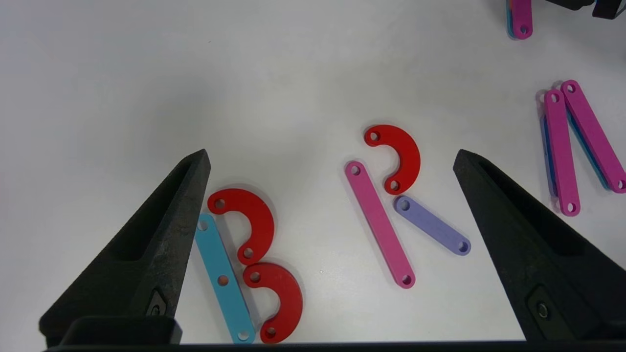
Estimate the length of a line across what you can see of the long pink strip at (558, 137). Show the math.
Physical size ~ 13.0 cm
Endpoints: (552, 89), (570, 216)
Size in the image = sqrt((570 - 552)**2 + (216 - 89)**2) = 128 px
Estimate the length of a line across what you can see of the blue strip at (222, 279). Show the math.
Physical size ~ 2.1 cm
Endpoints: (211, 284), (234, 275)
Size in the image = sqrt((234 - 211)**2 + (284 - 275)**2) = 25 px
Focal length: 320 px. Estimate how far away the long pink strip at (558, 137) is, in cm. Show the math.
Distance = focal length * physical size / size in the image = 320 * 13.0 / 128 = 32.5 cm
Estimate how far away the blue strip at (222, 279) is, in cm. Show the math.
Distance = focal length * physical size / size in the image = 320 * 2.1 / 25 = 26.9 cm
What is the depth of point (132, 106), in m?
0.283
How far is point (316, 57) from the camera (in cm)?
30.5
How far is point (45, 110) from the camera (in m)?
0.276
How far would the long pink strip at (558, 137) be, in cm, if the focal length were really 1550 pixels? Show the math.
Distance = focal length * physical size / size in the image = 1550 * 13.0 / 128 = 157.4 cm
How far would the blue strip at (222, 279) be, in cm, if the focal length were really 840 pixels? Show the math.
Distance = focal length * physical size / size in the image = 840 * 2.1 / 25 = 70.6 cm
